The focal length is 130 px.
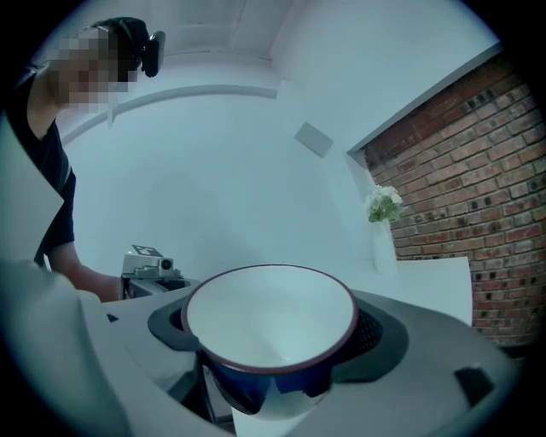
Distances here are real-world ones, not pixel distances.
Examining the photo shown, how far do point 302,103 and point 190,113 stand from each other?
27.10 inches

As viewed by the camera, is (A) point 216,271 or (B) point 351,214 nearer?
(A) point 216,271

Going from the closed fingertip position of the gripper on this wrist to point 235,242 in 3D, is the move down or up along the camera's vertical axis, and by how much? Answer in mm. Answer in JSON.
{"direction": "down", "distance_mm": 45}

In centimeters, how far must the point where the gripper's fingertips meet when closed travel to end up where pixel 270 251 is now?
45.0

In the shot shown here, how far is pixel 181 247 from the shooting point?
43.6cm

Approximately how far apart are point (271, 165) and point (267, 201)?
204 millimetres

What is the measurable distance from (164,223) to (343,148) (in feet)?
3.138

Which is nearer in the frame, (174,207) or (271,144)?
(174,207)

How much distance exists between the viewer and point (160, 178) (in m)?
0.454

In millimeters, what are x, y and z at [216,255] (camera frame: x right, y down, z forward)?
(-225, 145, 474)

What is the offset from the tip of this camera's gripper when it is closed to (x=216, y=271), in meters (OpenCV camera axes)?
(-0.216, 0.154, 0.352)

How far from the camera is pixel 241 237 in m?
0.519

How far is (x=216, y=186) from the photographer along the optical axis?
530 millimetres

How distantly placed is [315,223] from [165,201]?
0.703 meters

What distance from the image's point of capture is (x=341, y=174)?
0.660 metres

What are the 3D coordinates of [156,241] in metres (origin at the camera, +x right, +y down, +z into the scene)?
(-0.463, 0.088, 0.404)

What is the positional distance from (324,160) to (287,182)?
0.318 metres

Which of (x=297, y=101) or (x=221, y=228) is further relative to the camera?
(x=297, y=101)

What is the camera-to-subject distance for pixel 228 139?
0.598 m

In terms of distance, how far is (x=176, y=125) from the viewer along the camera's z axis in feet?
1.715

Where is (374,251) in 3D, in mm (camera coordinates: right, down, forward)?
(432, 138, 456)

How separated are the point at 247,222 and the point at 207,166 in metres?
0.326

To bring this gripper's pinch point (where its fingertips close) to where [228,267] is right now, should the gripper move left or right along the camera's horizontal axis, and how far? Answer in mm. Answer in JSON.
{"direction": "left", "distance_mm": 172}

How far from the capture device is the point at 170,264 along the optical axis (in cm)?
17.2

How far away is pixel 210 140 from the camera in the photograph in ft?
1.861
